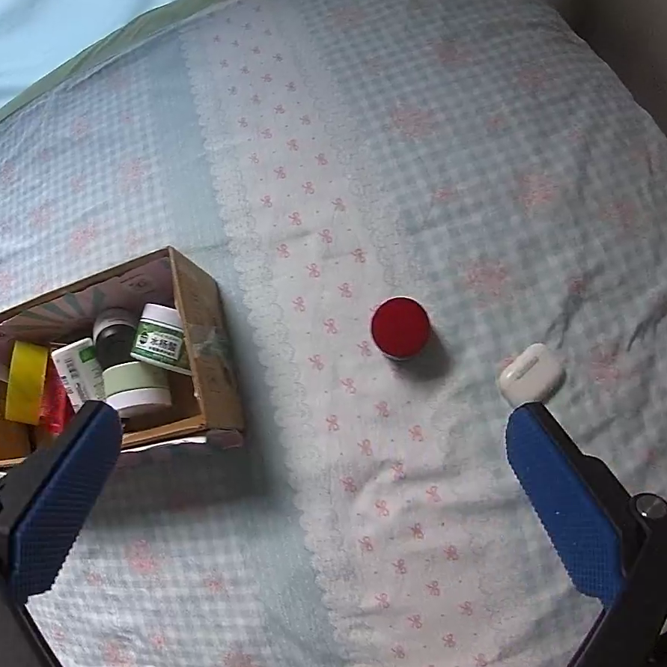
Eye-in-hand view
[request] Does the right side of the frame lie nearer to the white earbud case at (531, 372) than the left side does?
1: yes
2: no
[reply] 1
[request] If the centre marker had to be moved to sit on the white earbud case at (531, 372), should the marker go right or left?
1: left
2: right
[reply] 2
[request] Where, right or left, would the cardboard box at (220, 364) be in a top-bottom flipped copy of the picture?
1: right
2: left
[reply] 2
